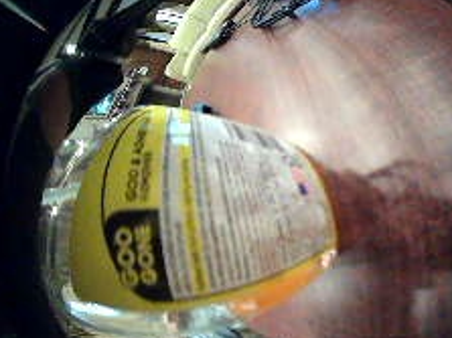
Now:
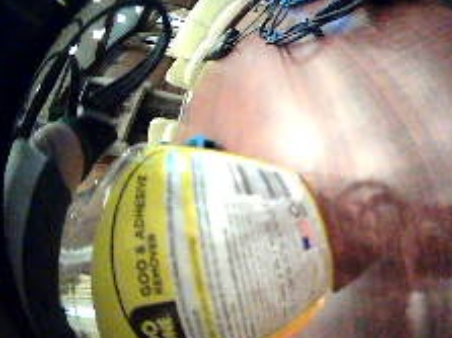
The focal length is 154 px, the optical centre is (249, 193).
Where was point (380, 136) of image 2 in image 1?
[331, 75]
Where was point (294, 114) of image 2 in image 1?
[274, 77]
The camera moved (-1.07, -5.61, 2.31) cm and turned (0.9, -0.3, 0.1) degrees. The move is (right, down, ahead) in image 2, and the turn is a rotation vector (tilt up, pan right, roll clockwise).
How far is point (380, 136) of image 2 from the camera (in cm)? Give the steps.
Match in image 1: (331, 75)
Lens distortion: too large to triangulate
Depth by eye ≈ 6.4 cm
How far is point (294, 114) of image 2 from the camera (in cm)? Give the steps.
Match in image 1: (274, 77)
Lens distortion: too large to triangulate
Depth by eye ≈ 11.4 cm
